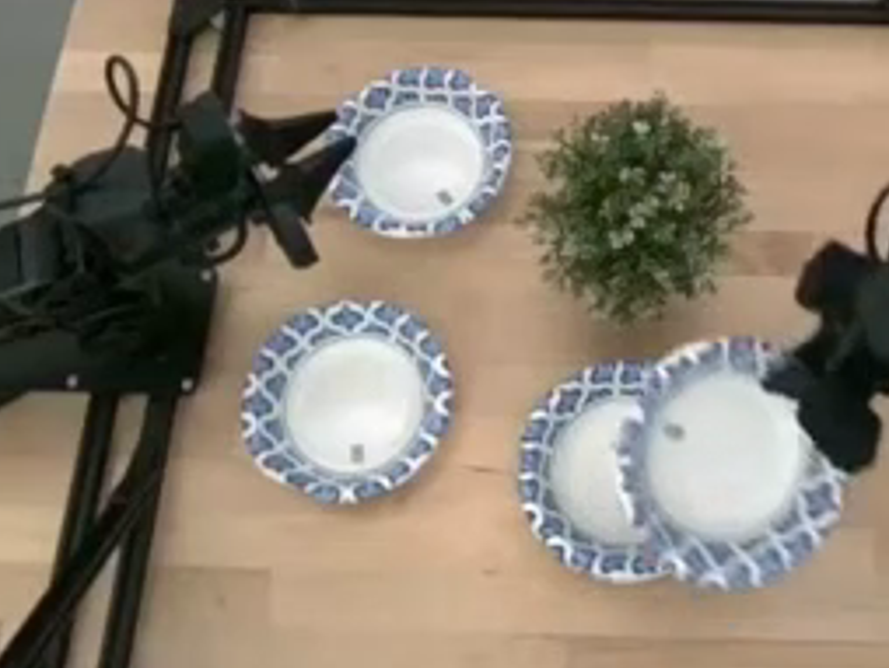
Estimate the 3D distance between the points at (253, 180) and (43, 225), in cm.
15.8
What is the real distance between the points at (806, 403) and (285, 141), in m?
0.49
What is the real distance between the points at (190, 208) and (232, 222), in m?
0.04
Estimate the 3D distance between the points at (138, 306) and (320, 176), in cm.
18.7
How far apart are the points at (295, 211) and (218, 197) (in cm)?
6.7
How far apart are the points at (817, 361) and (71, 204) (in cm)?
54.2
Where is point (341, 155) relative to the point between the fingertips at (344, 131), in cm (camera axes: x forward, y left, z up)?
-2.0, -0.2, -2.1
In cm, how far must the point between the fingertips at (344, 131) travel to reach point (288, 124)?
4.6
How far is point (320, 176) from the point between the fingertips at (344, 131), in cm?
4.9
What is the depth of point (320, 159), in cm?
91.2
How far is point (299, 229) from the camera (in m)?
0.85
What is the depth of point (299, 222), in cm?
85.0
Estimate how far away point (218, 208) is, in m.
0.88
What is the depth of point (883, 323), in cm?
69.6
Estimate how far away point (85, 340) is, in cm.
95.0
